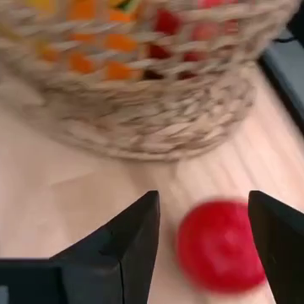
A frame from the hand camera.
Ignoring sideways offset, the apple seen at <220, 246> is ahead of the fingertips along the gripper's pointing direction by 0.07 meters.
Relative to where the jaws point in the wrist view, the apple seen at <220, 246> is 0.08 meters down.
To grasp the apple seen at <220, 246>, the jaws have to slide right.
